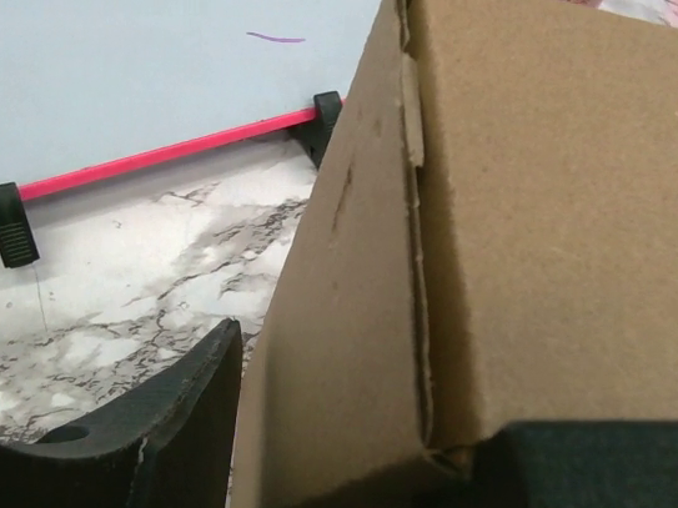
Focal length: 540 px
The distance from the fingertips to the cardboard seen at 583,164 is 103 mm.
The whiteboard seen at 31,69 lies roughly 146 mm from the fingertips.
